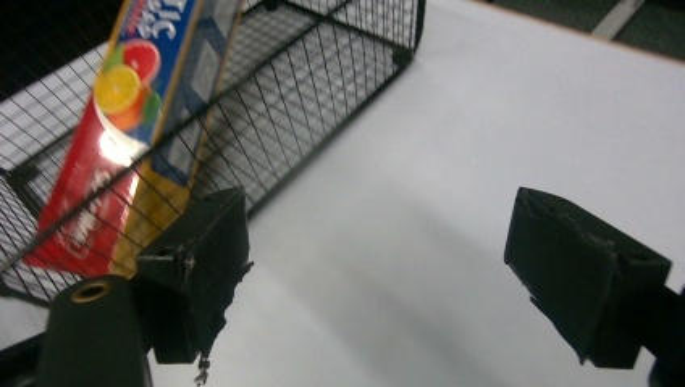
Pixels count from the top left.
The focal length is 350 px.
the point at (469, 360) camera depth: 19.5 cm
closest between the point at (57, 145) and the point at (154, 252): the point at (154, 252)
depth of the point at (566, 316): 7.4 cm
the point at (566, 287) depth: 7.4 cm
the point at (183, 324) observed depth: 6.5 cm
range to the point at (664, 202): 23.4 cm
